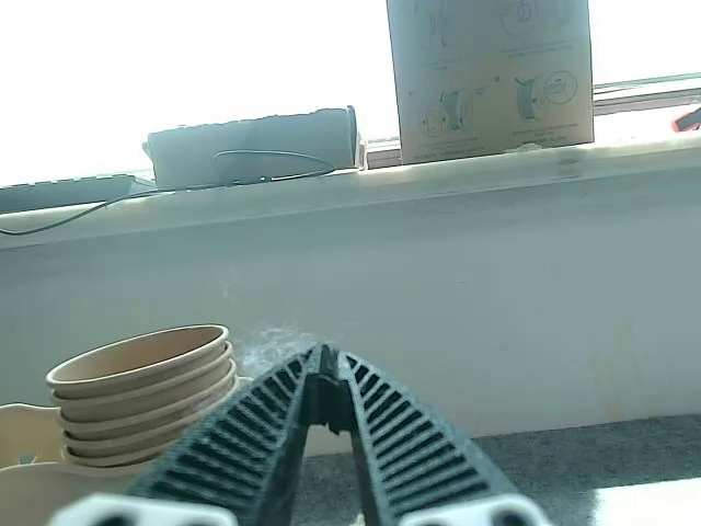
| excess range of the cardboard box at <487, 71> relative to the cups at <142, 378> | 0.282 meters |
| camera range to the spot at pixel <217, 330> | 0.234 meters |
| distant one of the spot at pixel <344, 35>, the spot at pixel <569, 231> | the spot at pixel <344, 35> |
